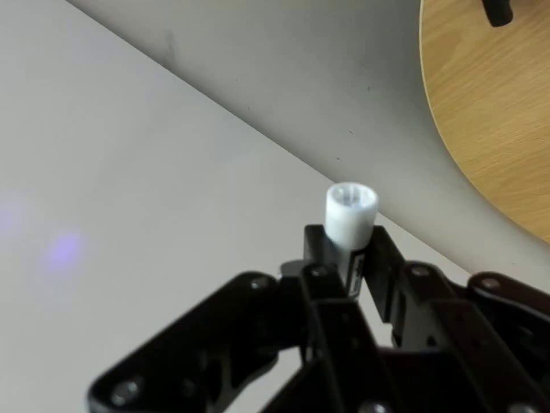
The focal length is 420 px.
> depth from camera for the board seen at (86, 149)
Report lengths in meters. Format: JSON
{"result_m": 0.379}
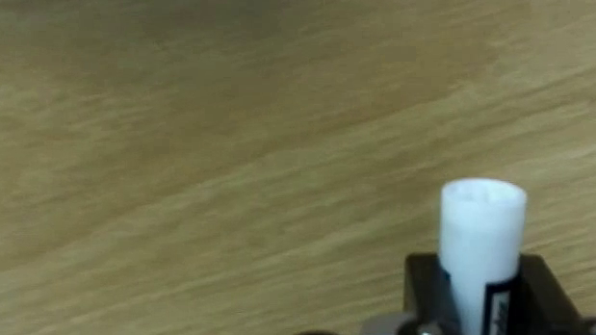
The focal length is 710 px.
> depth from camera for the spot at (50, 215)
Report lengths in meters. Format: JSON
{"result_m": 0.195}
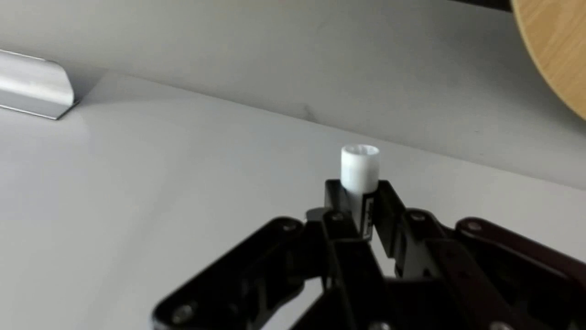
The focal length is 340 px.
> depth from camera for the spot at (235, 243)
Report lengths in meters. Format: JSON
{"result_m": 0.290}
